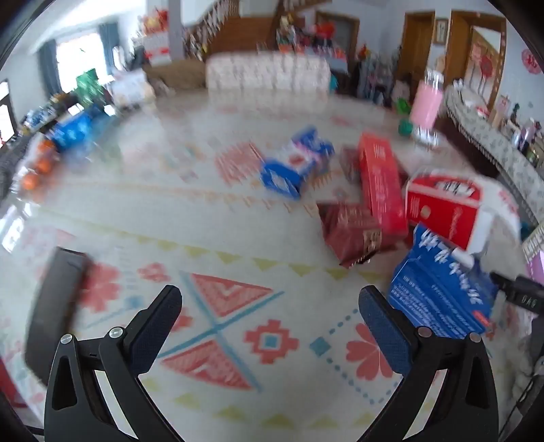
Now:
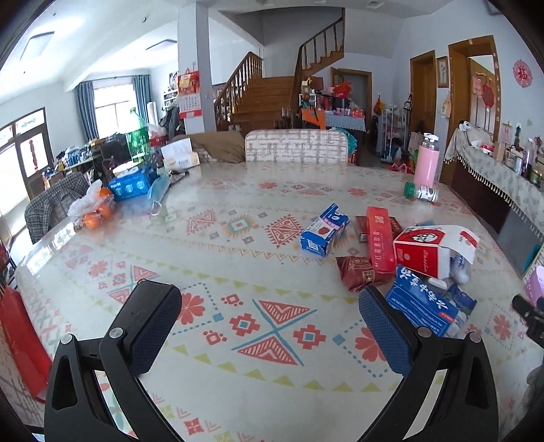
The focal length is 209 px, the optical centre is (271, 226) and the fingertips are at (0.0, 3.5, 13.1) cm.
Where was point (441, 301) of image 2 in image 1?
[474, 290]
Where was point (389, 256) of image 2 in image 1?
[397, 208]
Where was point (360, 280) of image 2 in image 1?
[359, 246]
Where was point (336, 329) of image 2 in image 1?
[316, 328]
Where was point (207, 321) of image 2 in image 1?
[119, 309]
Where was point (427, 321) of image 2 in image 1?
[454, 322]
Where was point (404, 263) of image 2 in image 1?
[418, 221]
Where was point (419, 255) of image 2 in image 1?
[446, 214]
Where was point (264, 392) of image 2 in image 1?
[202, 431]
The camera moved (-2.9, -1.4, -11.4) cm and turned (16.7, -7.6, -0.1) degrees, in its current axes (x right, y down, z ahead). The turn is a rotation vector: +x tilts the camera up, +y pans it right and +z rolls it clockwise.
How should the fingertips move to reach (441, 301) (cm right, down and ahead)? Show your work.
In image 1: (474, 290)
Lens distortion: too large to triangulate
Depth ≈ 17.4 cm
Right of the camera ≈ 20.1 cm
Down from the camera ≈ 8.9 cm
Offset = (right, down, depth) − fingertips = (20.1, 8.9, 17.4) − (0.0, 3.5, 13.1) = (20.1, 5.4, 4.3) cm
Between the fingers? no
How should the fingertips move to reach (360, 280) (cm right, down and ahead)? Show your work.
In image 1: (359, 246)
Lens distortion: too large to triangulate
Depth ≈ 23.3 cm
Right of the camera ≈ 10.9 cm
Down from the camera ≈ 6.6 cm
Offset = (right, down, depth) − fingertips = (10.9, 6.6, 23.3) − (0.0, 3.5, 13.1) = (10.9, 3.1, 10.2) cm
Between the fingers? no
